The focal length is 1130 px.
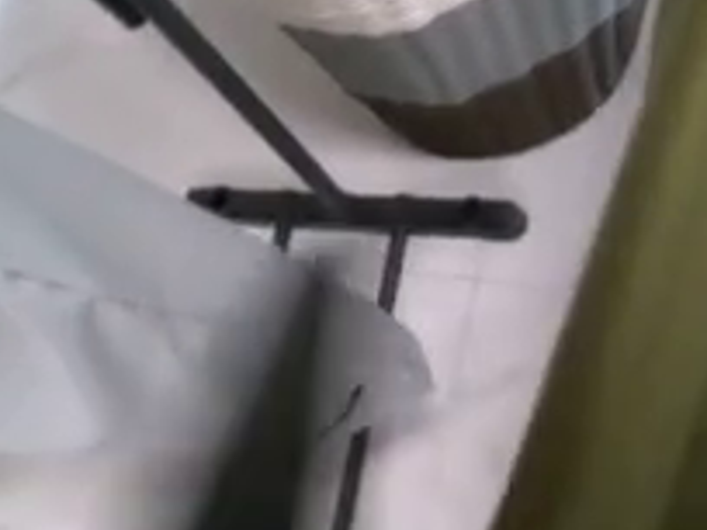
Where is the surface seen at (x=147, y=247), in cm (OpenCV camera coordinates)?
(-10.6, -0.8, 59.4)

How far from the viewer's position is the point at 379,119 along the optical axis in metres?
1.34

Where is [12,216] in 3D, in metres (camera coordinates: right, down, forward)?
(-0.149, -0.021, 0.504)

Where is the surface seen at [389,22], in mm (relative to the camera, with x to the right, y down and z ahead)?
(33, -207, 970)

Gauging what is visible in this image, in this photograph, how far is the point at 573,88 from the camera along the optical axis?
117.4cm

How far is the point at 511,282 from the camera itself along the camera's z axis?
1.22 meters

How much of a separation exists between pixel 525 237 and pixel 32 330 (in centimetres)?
75.6

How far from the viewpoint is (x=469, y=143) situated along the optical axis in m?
1.24

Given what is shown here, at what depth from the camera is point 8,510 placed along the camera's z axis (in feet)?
4.41

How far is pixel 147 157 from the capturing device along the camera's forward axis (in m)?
1.46

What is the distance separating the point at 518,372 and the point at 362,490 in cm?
20.7

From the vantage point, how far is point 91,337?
58.9cm

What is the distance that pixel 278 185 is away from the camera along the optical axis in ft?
4.50

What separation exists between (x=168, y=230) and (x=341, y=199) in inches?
26.10

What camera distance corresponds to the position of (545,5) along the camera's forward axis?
1.02 m
